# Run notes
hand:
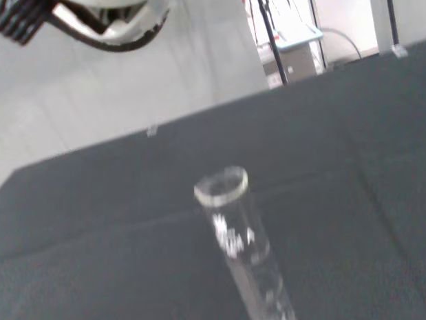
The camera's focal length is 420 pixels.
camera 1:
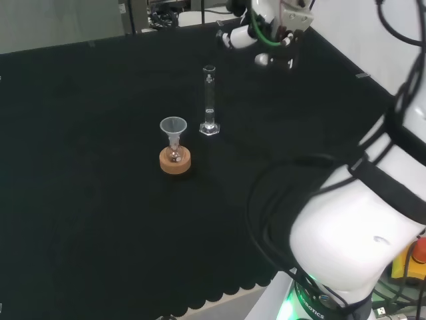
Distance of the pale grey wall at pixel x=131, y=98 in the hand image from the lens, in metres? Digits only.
1.737

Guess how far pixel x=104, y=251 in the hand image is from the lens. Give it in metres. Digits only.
0.566

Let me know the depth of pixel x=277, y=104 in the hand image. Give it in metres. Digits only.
0.771

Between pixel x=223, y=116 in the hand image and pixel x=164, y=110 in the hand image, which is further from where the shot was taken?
pixel x=164, y=110 in the hand image

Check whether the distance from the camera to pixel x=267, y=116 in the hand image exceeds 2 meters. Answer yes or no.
no

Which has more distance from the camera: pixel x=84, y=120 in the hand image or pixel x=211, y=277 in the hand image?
pixel x=84, y=120 in the hand image

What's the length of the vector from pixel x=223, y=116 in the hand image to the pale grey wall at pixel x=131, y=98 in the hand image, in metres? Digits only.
1.007

